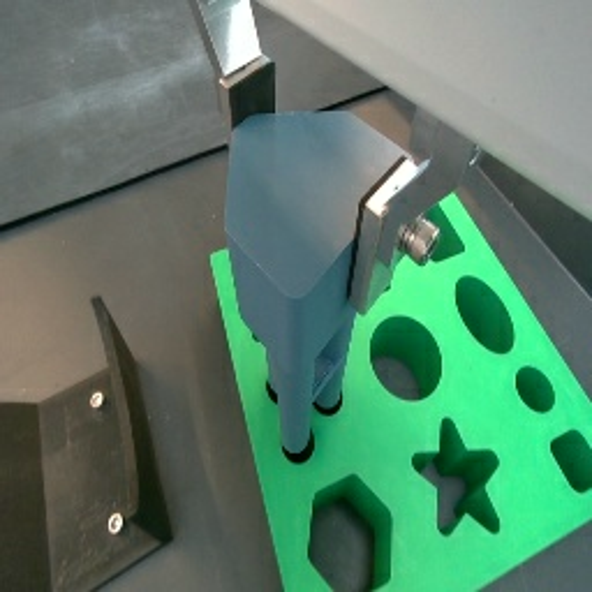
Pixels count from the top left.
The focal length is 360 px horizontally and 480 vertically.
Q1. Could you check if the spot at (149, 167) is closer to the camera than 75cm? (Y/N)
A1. Y.

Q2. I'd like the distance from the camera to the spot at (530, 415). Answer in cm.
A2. Roughly 24.6cm.

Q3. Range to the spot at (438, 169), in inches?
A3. 3.9in.

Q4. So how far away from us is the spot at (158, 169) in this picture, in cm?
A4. Close to 41.2cm.

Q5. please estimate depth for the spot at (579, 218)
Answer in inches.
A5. Approximately 13.6in.

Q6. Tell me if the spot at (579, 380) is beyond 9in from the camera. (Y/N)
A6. Y.

